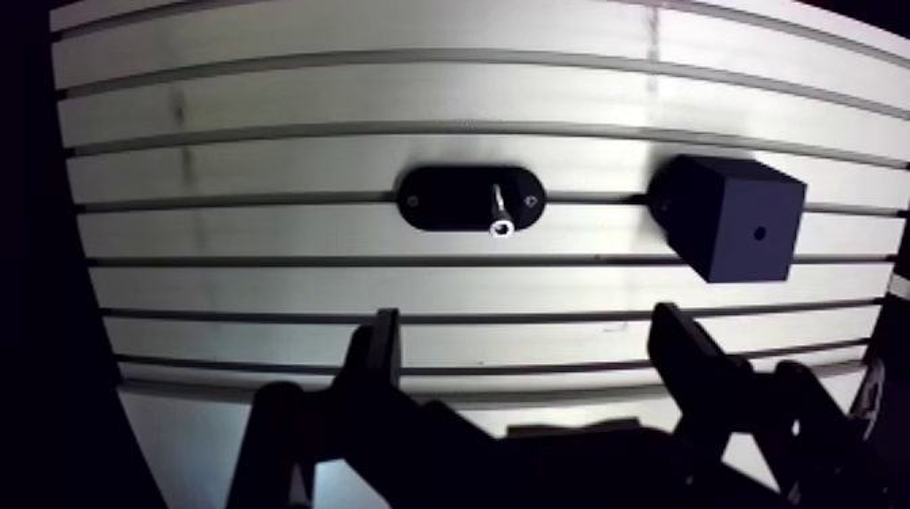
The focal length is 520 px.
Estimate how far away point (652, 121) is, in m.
0.345
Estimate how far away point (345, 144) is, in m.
0.354
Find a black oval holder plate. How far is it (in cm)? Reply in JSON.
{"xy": [447, 202], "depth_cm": 35.4}
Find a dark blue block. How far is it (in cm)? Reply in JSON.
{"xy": [725, 202], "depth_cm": 29.6}
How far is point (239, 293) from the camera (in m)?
0.398
